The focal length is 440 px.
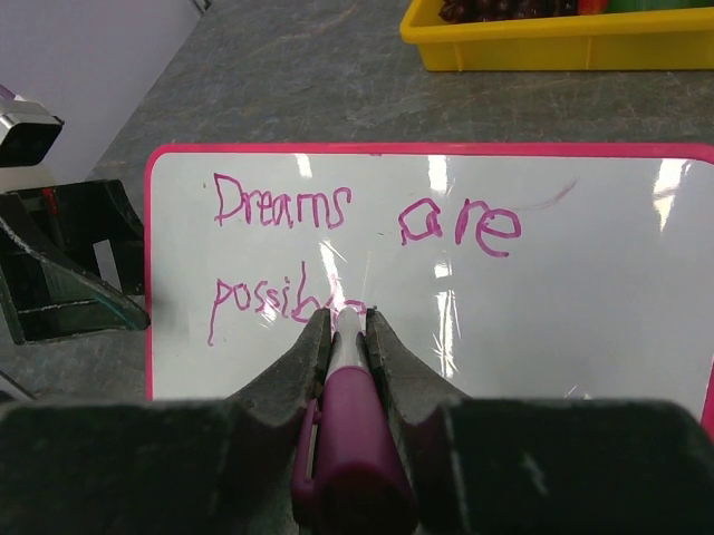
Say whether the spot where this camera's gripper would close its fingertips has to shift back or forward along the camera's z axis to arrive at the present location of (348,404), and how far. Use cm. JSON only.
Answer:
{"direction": "back", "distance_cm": 6.8}

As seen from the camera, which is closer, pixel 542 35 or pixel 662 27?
pixel 662 27

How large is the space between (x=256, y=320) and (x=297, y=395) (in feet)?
0.675

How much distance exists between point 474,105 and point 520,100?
4.5 centimetres

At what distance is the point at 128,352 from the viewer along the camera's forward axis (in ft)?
1.565

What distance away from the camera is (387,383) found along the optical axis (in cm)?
8.7

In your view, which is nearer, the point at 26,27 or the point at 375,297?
the point at 375,297

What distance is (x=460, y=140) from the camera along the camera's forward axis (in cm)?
43.8

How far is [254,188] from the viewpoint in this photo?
0.871 feet

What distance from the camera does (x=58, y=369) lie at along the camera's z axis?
1.663 ft

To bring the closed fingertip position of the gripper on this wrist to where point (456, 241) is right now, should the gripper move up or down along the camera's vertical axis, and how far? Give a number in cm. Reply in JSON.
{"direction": "up", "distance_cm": 3.1}

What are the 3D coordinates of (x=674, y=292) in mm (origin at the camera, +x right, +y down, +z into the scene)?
(126, 10, 170)

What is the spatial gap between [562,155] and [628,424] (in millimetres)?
173

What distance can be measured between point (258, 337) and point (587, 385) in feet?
0.615

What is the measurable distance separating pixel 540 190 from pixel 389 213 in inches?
2.86

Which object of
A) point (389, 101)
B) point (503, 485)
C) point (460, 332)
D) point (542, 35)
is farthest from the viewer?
point (389, 101)

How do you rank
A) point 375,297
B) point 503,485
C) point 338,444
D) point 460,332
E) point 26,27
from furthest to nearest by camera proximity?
point 26,27
point 375,297
point 460,332
point 338,444
point 503,485

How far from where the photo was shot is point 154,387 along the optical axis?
1.128 ft

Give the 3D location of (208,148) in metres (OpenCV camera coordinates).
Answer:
(-0.096, -0.078, 0.285)

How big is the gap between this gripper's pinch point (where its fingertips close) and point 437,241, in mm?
85

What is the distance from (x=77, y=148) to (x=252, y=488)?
0.853 meters

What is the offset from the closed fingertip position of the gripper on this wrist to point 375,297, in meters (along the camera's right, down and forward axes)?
(0.013, -0.003, 0.086)

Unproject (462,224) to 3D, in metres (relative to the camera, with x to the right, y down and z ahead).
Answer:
(0.051, -0.021, 0.208)

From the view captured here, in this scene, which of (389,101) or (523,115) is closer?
(523,115)

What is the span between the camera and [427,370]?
9.4 centimetres

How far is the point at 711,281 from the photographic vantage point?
0.163 meters

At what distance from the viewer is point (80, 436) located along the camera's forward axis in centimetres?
3.3
